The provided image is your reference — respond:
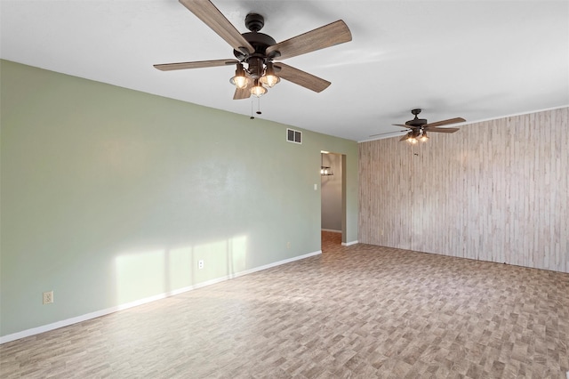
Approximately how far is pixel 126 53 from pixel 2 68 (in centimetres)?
125

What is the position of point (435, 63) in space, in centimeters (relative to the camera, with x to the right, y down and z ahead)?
(154, -129, 276)

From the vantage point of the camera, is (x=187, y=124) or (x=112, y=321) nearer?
(x=112, y=321)

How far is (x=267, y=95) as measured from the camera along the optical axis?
145 inches

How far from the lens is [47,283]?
9.18ft

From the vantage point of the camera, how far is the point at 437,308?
10.5ft

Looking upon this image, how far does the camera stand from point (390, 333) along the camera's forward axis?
2639 mm

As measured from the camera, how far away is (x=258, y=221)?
15.7 feet

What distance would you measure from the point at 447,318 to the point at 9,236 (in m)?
4.56

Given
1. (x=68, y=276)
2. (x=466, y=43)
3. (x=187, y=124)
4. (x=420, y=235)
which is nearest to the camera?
(x=466, y=43)

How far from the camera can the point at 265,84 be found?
209cm

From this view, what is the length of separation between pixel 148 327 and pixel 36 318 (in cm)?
112

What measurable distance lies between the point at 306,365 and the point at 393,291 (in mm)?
2045

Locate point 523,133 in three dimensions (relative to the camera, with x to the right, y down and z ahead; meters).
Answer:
(4.17, -0.99, 4.70)

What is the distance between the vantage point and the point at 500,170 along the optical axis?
495cm

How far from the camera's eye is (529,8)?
1920 millimetres

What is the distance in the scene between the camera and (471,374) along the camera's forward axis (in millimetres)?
2039

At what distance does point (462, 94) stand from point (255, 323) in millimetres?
3936

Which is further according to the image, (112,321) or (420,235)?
(420,235)

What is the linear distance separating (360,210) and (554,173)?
12.2 ft

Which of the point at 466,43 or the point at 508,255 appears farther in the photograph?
the point at 508,255

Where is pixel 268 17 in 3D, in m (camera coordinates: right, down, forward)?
(-0.12, -1.29, 2.02)

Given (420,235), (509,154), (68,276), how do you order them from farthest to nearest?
(420,235)
(509,154)
(68,276)
